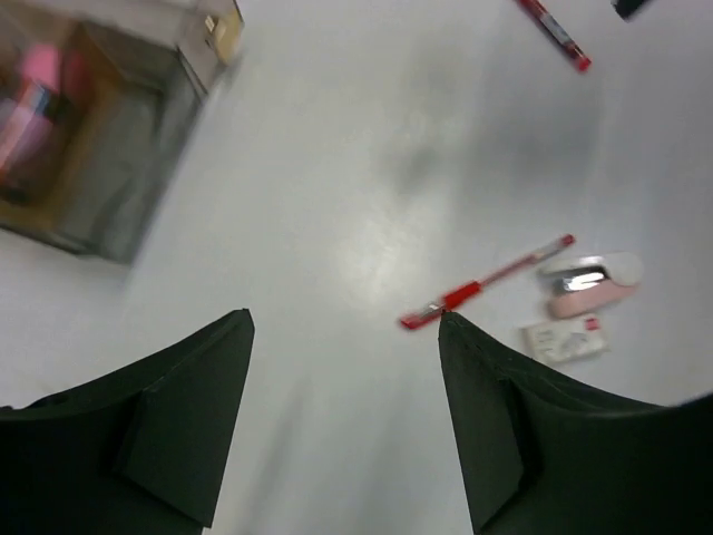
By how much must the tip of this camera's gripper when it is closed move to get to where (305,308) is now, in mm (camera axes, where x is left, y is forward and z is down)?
(36, 188, 12)

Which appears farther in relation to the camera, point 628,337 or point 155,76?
point 155,76

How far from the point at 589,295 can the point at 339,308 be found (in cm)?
18.3

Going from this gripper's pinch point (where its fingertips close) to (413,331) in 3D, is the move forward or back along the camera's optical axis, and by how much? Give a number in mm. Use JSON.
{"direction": "forward", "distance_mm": 182}

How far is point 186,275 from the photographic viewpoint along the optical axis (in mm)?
345

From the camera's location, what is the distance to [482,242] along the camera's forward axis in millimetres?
342

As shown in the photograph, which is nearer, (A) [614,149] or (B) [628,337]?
(B) [628,337]

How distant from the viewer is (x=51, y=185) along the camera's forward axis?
347 millimetres

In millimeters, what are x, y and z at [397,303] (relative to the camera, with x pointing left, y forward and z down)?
(-28, 335, 27)

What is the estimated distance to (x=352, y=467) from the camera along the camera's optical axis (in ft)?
1.04

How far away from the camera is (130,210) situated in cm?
31.3

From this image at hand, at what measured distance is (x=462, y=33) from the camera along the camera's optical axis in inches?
14.72

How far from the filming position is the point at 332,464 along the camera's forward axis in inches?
12.46

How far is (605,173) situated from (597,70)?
0.09 m

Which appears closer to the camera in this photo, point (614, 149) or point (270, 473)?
point (270, 473)

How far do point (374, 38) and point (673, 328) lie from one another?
33.5 cm

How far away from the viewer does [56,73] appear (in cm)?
33.5

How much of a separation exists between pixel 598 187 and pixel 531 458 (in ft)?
1.10

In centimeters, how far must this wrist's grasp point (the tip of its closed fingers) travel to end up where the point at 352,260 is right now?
19.5

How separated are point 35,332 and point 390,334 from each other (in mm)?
279

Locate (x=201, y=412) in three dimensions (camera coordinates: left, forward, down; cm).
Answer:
(3.9, 10.7, 3.6)

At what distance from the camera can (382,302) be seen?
33.6 cm

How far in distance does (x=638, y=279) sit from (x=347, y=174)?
230 mm

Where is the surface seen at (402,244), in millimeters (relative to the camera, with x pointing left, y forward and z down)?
(-33, 343, -18)

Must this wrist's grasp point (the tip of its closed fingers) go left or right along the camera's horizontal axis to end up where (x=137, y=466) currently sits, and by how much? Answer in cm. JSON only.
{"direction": "left", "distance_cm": 3.3}
